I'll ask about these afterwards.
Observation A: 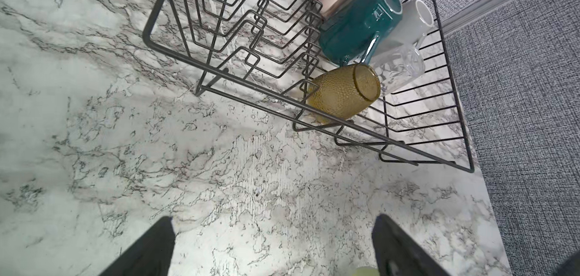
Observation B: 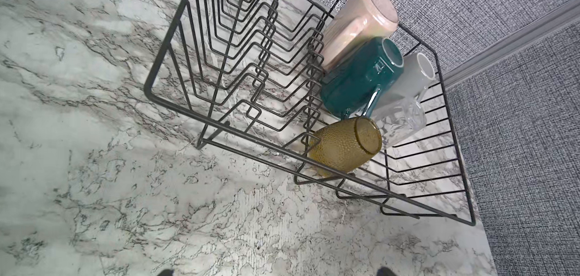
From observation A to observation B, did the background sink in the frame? yes
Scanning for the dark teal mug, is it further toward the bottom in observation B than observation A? yes
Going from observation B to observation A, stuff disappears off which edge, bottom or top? top
